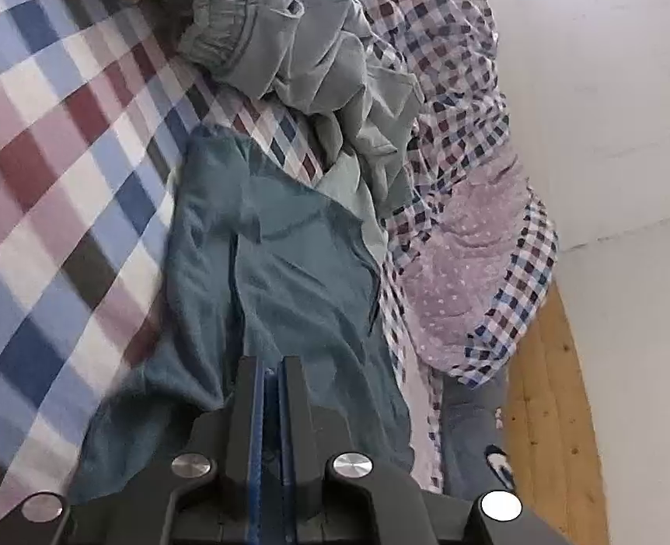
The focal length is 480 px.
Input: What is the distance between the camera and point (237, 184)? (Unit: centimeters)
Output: 29.1 cm
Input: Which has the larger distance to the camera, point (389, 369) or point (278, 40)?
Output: Point (389, 369)
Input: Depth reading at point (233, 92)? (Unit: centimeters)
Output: 39.6 cm
